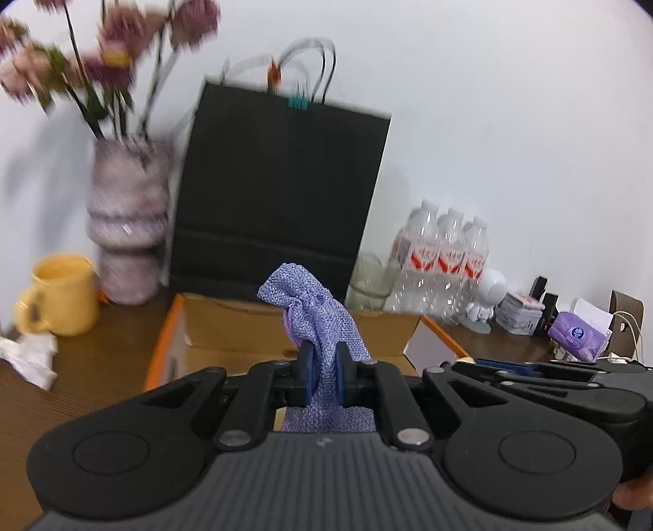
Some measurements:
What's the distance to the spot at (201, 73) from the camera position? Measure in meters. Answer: That's 0.379 meters.
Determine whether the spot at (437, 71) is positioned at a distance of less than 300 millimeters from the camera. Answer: No
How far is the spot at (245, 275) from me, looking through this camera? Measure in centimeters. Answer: Its depth is about 40.4 centimeters.
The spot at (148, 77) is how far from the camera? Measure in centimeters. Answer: Close to 36.0 centimeters.
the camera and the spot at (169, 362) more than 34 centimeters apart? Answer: No
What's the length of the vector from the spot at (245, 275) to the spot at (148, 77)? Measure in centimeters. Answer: Best guess: 37.6 centimeters.
